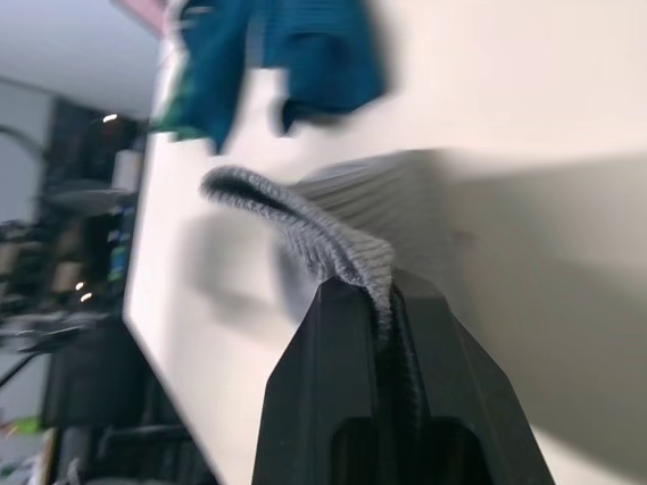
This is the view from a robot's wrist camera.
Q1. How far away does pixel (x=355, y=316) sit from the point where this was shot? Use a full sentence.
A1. In this image, the depth of pixel (x=355, y=316) is roughly 2.7 inches.

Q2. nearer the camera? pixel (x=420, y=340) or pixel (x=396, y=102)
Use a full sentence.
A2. Checking pixel (x=420, y=340) against pixel (x=396, y=102), the one with less depth is pixel (x=420, y=340).

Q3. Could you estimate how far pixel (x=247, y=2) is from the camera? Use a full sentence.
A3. The range from the camera to pixel (x=247, y=2) is 13.7 inches.

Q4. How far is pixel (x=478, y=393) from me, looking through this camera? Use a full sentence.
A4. Looking through the camera, pixel (x=478, y=393) is about 2.4 inches away.

